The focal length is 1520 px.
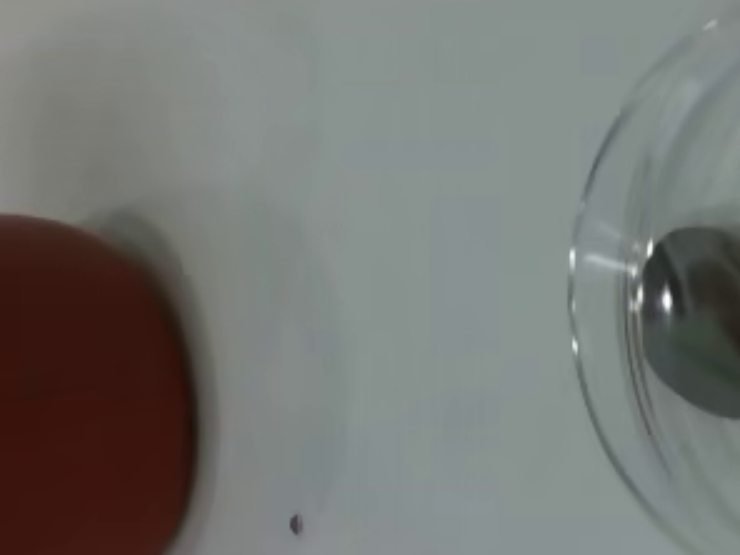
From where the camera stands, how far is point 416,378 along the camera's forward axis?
0.27 m

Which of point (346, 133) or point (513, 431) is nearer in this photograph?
point (513, 431)

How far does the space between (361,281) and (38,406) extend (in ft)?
0.23

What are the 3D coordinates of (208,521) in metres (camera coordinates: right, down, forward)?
(-0.034, 0.052, 0.327)

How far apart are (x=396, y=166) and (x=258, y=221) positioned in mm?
46

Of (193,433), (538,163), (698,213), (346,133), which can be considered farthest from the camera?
(193,433)

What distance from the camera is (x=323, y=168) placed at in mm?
294

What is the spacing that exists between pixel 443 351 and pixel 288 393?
0.160ft

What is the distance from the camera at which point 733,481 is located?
0.702ft

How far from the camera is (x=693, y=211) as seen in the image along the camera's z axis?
22.0 centimetres

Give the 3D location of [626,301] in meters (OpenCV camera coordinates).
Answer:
(0.039, 0.004, 0.231)

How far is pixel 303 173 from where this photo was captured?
0.30 metres

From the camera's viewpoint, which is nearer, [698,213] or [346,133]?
[698,213]

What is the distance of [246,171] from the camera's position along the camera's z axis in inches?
12.43

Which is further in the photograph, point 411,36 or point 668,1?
point 411,36

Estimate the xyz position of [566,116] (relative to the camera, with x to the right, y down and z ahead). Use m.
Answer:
(0.031, -0.026, 0.242)

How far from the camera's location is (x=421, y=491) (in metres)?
0.27

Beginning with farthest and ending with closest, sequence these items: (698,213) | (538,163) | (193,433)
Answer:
1. (193,433)
2. (538,163)
3. (698,213)

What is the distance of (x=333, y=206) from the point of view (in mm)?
292

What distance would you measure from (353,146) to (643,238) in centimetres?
7.6

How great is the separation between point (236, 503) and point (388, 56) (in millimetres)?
102

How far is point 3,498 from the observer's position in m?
0.30

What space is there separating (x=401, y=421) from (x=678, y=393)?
0.07 metres
